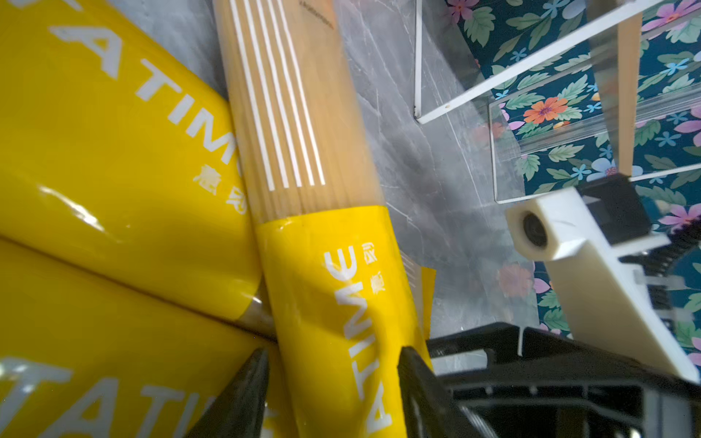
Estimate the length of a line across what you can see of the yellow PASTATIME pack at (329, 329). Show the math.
True span ≈ 6.0 cm
Edge pixels: (279, 340), (415, 312)
Span in pixels = √((415 - 279)² + (340 - 312)²) = 139 px
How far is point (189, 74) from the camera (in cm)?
9.9
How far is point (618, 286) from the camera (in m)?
0.11
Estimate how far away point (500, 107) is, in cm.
63.7
